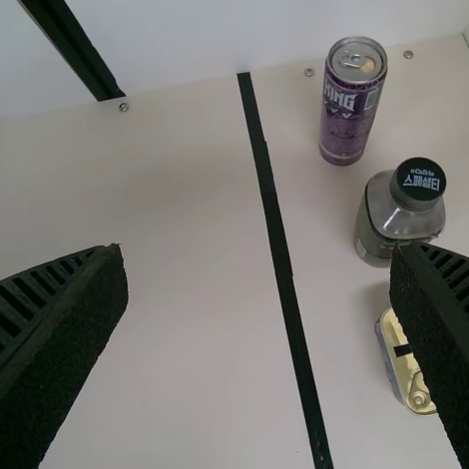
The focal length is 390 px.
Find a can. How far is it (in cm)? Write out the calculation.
Location: (355, 75)
Opposite edges: (324, 98), (377, 103)
Apparent size = √((377 - 324)² + (103 - 98)²) = 53 px
Real size ≈ 5.2 cm
Depth = focal length · real size / apparent size = 390 · 5.2 / 53 = 38.3 cm
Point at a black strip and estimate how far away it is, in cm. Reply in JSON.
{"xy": [47, 7], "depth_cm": 39.8}
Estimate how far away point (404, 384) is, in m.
0.36
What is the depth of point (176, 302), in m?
0.44
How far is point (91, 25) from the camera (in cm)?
42.7
